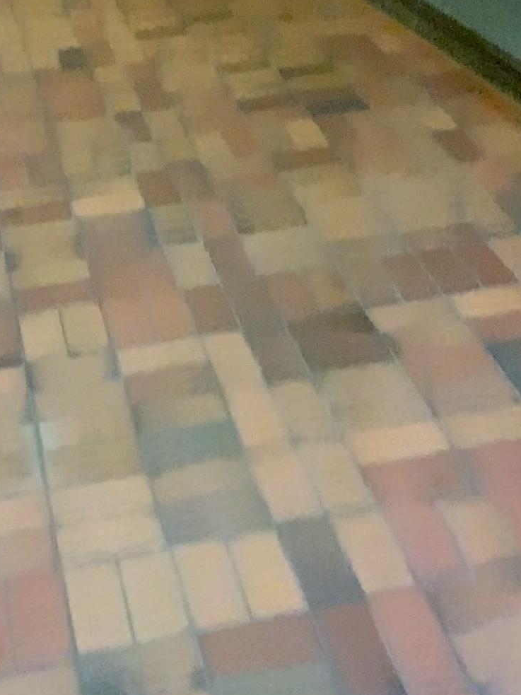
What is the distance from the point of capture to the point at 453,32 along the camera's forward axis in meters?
3.85

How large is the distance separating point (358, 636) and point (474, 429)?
0.58m

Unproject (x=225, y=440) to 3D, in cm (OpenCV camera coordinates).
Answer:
(-7, 19, 229)

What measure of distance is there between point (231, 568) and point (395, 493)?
362 mm

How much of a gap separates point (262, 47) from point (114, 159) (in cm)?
91

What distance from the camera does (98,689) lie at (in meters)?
1.81

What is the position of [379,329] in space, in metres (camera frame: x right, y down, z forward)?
(0.27, -0.04, 2.59)

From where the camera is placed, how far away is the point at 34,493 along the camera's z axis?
2.16 metres

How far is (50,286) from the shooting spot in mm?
2705

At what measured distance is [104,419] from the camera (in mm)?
2334

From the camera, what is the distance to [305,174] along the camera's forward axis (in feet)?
10.3

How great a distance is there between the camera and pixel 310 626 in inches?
75.8

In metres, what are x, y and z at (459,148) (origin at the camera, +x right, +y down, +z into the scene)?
(0.57, -0.57, 3.27)

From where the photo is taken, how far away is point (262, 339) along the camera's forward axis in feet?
8.38

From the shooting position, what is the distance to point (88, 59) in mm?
3783
